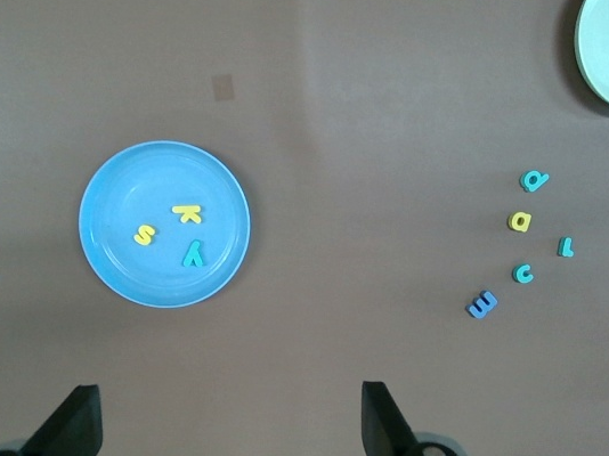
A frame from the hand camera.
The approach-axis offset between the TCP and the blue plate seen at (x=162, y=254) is 37.9 cm.
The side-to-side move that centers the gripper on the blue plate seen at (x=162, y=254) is 11.2 cm to the left.
